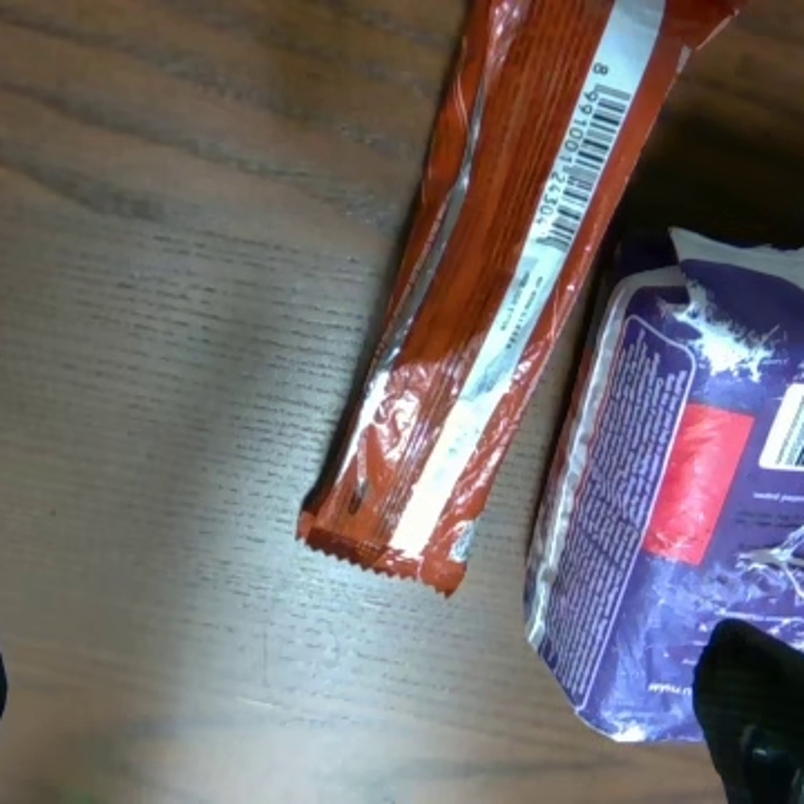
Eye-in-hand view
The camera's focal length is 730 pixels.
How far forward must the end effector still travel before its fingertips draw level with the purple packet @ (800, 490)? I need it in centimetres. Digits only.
5.2
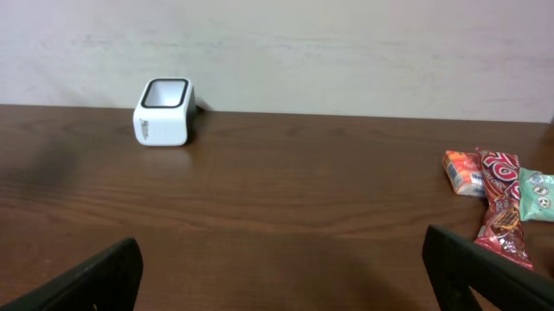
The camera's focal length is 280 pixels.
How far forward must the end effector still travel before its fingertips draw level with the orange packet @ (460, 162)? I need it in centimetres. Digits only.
29.2
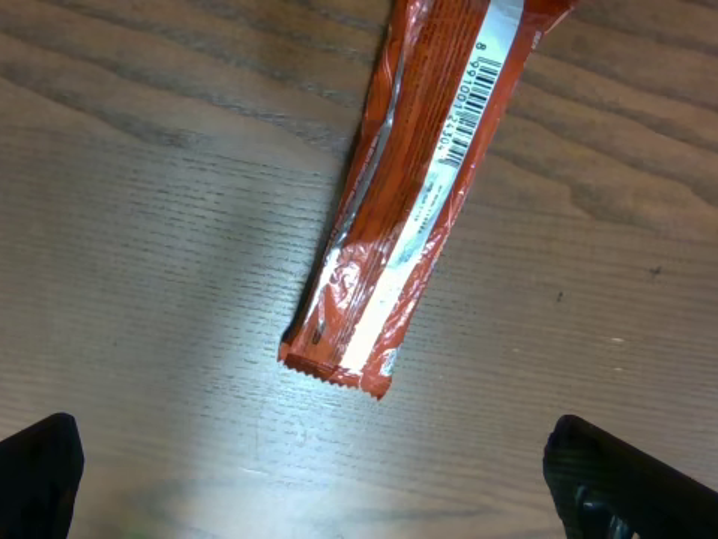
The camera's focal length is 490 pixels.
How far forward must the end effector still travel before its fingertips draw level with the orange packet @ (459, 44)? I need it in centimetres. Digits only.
7.6
